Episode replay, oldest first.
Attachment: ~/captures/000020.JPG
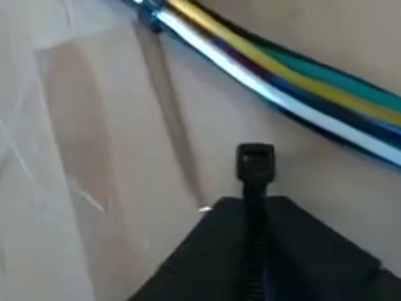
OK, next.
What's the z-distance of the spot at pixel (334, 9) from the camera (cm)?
9.8
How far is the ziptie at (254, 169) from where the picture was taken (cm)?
9.3
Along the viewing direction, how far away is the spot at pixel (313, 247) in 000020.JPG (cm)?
8.1
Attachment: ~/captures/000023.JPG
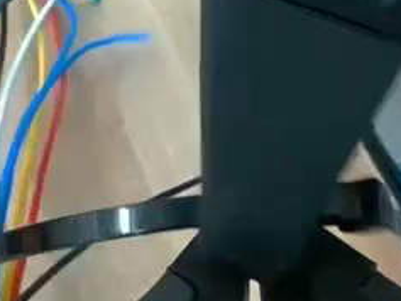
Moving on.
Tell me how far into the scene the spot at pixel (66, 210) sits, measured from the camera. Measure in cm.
17.8
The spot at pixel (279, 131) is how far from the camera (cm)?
7.9
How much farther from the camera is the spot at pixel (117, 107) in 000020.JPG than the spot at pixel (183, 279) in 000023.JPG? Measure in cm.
2.6
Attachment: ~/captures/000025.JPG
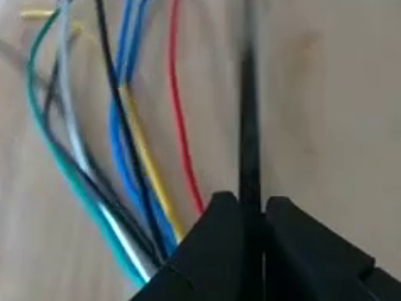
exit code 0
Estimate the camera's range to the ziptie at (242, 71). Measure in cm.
16.4
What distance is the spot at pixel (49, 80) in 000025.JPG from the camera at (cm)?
21.1
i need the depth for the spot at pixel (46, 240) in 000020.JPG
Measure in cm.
9.3
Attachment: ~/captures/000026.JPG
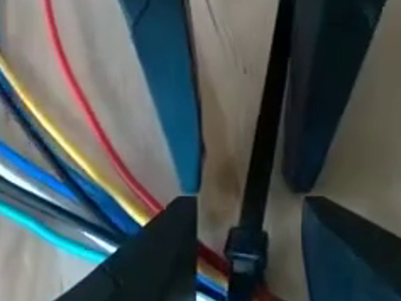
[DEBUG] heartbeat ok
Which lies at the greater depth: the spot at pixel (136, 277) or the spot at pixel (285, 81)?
spot at pixel (285, 81)
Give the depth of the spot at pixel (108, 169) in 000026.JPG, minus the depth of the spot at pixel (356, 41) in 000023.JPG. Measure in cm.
6.0
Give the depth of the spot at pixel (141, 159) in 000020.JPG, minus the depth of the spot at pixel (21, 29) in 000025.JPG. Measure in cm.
-15.1
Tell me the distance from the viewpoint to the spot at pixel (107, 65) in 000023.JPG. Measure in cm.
22.4
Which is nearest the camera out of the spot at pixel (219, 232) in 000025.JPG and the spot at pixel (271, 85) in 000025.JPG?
spot at pixel (219, 232) in 000025.JPG
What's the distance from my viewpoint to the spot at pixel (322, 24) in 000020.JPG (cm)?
9.7
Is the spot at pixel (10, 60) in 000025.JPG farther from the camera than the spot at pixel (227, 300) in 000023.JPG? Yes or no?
Yes
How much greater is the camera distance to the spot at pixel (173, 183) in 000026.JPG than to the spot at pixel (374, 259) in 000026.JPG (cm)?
5.2
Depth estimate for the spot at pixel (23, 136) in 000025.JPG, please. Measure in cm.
19.9
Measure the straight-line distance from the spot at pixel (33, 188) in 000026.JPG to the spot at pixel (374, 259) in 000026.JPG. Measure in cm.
8.9
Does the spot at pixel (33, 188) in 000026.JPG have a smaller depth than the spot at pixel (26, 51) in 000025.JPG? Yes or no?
Yes
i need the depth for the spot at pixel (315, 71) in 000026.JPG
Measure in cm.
10.4
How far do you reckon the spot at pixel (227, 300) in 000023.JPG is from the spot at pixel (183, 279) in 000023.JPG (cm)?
0.8
